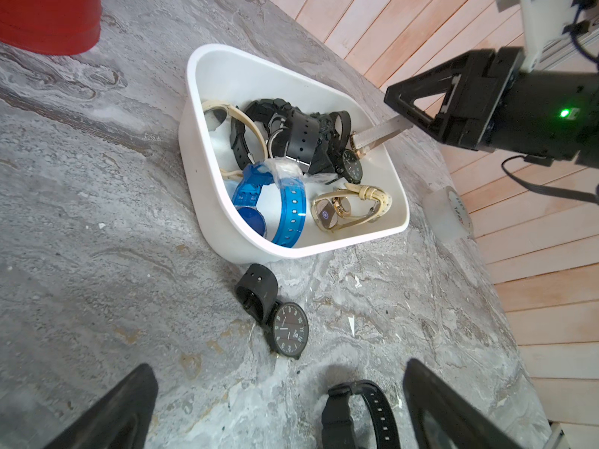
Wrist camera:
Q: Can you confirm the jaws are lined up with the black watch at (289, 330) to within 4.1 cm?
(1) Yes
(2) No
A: (2)
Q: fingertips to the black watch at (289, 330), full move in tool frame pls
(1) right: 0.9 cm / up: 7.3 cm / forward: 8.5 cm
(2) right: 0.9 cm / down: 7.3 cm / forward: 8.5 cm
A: (2)
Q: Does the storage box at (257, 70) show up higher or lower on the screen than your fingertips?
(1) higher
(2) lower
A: (1)
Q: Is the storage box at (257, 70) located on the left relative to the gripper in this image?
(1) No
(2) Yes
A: (2)
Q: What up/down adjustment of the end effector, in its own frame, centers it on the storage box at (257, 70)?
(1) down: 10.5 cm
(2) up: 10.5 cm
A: (2)
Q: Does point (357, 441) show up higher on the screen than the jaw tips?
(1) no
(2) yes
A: (1)
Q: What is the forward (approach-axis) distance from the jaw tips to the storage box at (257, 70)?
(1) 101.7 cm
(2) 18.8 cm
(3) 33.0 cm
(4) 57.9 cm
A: (2)
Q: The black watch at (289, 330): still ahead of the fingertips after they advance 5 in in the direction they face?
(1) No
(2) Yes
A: (1)
